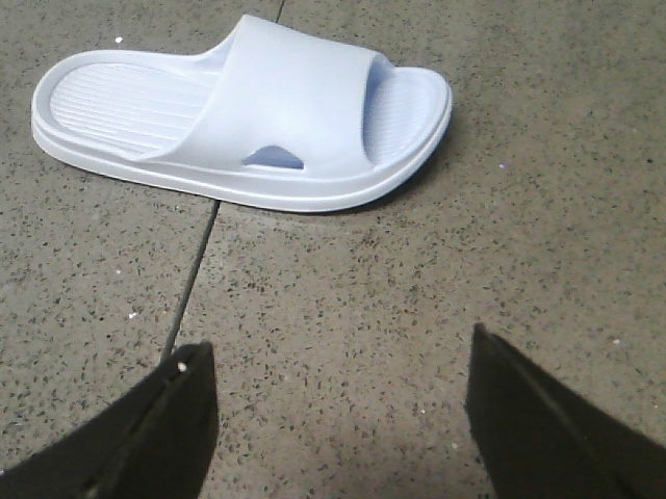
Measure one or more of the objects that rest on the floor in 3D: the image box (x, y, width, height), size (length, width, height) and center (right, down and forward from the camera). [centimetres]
white slide sandal: [32, 15, 421, 197], [22.8, 9.1, 5.7], [-5.4, -7.5, 27.8] cm

